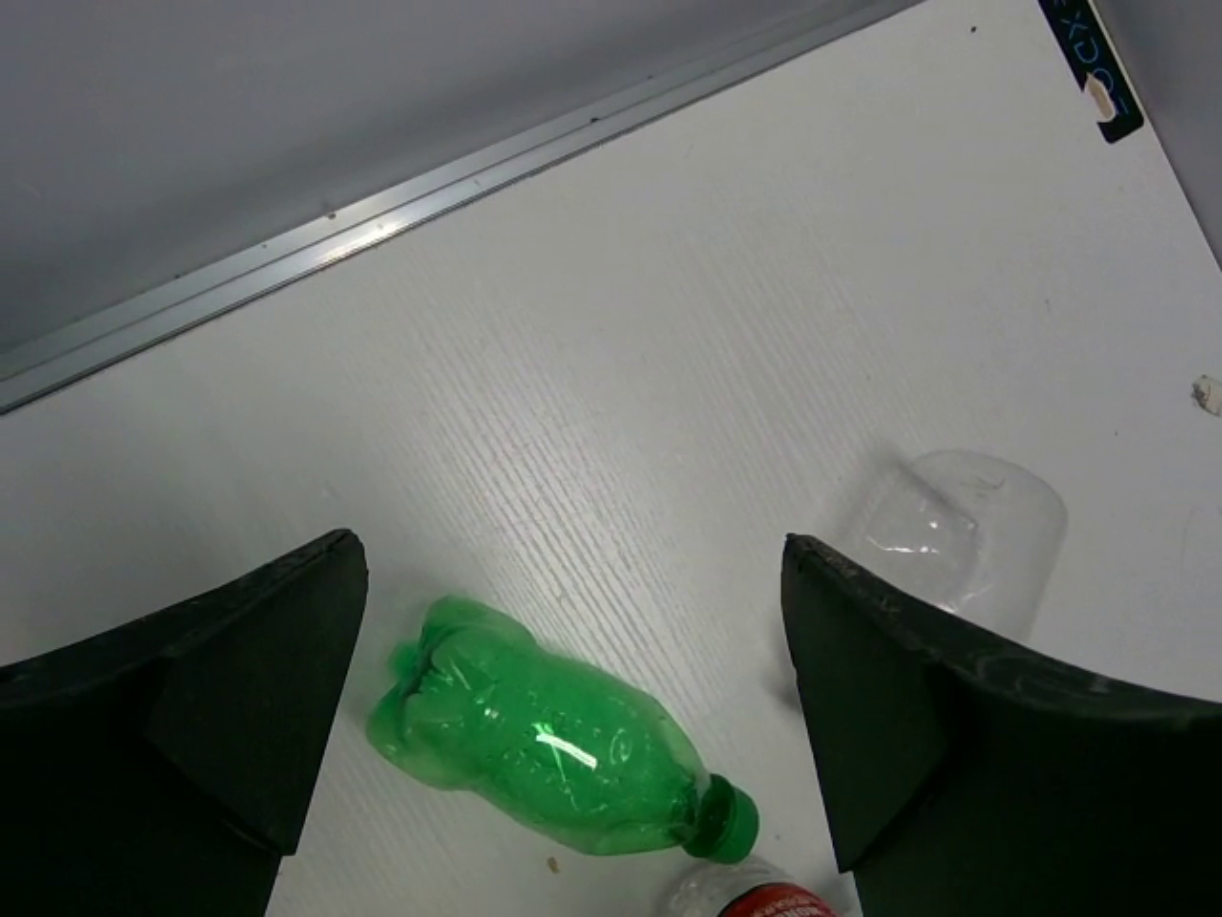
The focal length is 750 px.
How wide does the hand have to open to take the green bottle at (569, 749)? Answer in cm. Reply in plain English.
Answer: To fit around the green bottle at (569, 749), the fingers should spread 5.8 cm.
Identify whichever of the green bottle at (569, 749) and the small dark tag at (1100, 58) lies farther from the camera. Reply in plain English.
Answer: Measured from the camera, the farther of the green bottle at (569, 749) and the small dark tag at (1100, 58) is the small dark tag.
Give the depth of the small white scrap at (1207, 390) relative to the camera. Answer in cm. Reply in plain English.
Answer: From the lens, the small white scrap at (1207, 390) is about 42.5 cm away.
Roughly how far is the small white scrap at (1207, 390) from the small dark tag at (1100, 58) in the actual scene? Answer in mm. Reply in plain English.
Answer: The real-world distance between the small white scrap at (1207, 390) and the small dark tag at (1100, 58) is approximately 199 mm.
